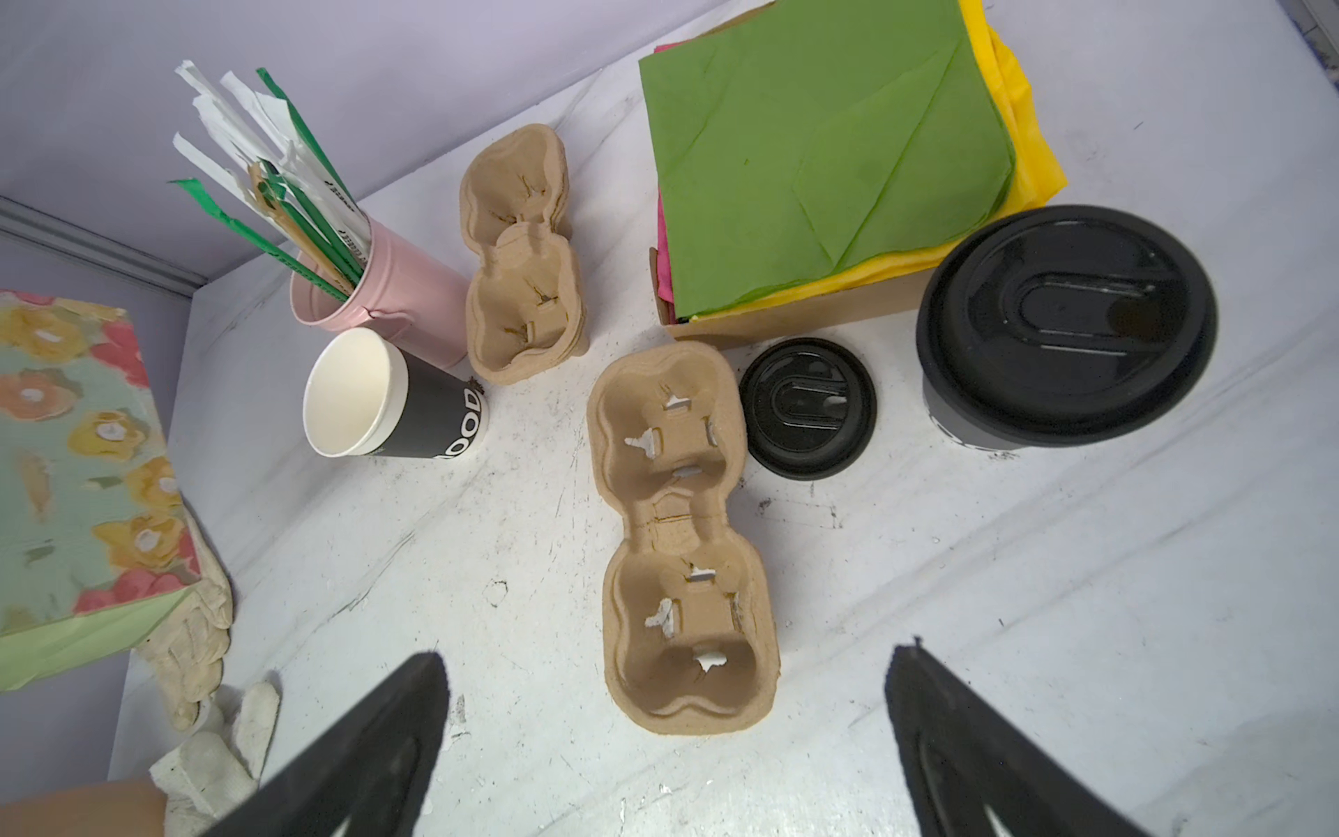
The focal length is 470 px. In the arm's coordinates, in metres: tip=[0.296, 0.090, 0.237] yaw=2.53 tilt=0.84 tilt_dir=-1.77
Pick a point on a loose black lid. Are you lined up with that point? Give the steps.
Loose black lid: at (807, 410)
Going straight down, the gripper lands at: (807, 591)
Offset right in the image ≈ 0.012 m
Offset up in the image ≈ 0.103 m
Image right, in the arm's axes = (cos(yaw), sin(yaw)) = (cos(2.53), sin(2.53)) = (-0.819, 0.574)
Image up, in the arm's axes = (-sin(yaw), cos(yaw)) = (-0.574, -0.819)
Move = offset right × image right + offset up × image up = 0.012 × (-0.819, 0.574) + 0.103 × (-0.574, -0.819) = (-0.069, -0.077) m
Goal = tip + move = (0.296, 0.090) + (-0.069, -0.077) = (0.227, 0.013) m
Distance to move = √((-0.069)² + (-0.077)²) = 0.103 m
Lined up (within 0.02 m)? 0.103 ≥ 0.02, so no
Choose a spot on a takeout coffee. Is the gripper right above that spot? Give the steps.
Takeout coffee: at (1065, 325)
Going straight down, the gripper lands at: (807, 591)
Offset right in the image ≈ 0.113 m
Offset up in the image ≈ 0.094 m
Image right, in the arm's axes = (cos(yaw), sin(yaw)) = (cos(2.53), sin(2.53)) = (-0.819, 0.574)
Image up, in the arm's axes = (-sin(yaw), cos(yaw)) = (-0.574, -0.819)
Move = offset right × image right + offset up × image up = 0.113 × (-0.819, 0.574) + 0.094 × (-0.574, -0.819) = (-0.147, -0.012) m
Goal = tip + move = (0.296, 0.090) + (-0.147, -0.012) = (0.149, 0.078) m
Distance to move = √((-0.147)² + (-0.012)²) = 0.147 m
Lined up (within 0.02 m)? 0.147 ≥ 0.02, so no
